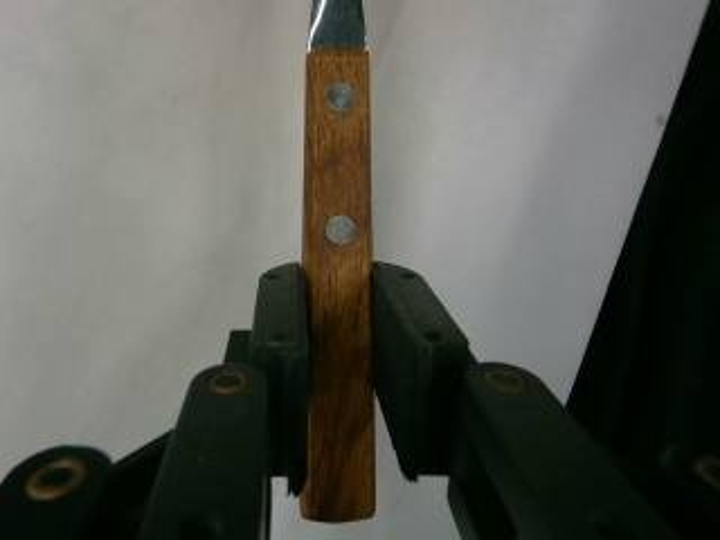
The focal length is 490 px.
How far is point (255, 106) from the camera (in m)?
0.154
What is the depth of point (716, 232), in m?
0.175
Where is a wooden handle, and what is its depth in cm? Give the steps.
Location: (338, 500)
Edge pixels: (309, 285), (370, 285)
Apparent size = 370 − 309 = 61 px
Actual size ≈ 1.1 cm
Depth = focal length × actual size / apparent size = 490 × 1.1 / 61 = 8.8 cm
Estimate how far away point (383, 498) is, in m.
0.140
